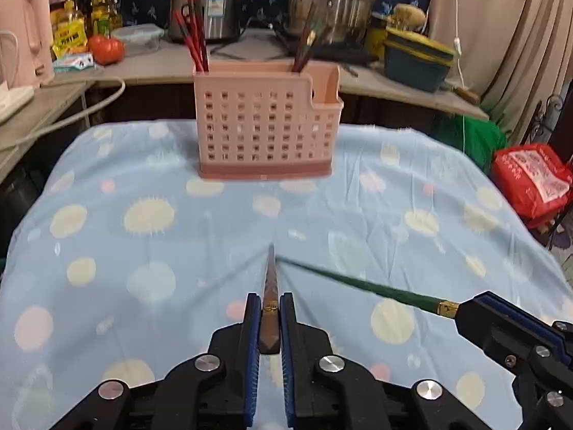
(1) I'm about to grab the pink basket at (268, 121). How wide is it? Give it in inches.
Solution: around 7.1in
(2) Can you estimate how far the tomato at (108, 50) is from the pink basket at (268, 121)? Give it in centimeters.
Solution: around 61.9cm
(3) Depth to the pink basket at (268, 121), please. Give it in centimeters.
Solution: around 37.3cm
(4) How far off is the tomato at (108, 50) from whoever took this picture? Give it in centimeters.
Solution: around 67.2cm
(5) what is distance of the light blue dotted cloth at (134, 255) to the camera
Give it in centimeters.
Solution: around 30.9cm
